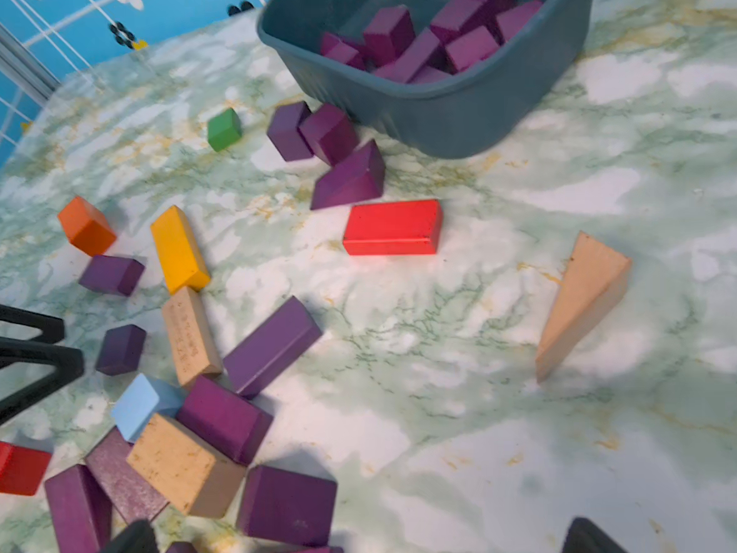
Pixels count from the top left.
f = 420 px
In this photo, of the storage bin at (460, 112) and the tan wedge at (581, 299), the one closer to the camera is the tan wedge.
From where the picture was taken, the purple bricks at (285, 505) is about 7.9 in away.
The red block at (391, 228) has a width of 1.3 in.
The physical length of the red block at (391, 228) comes to roughly 2.4 in.
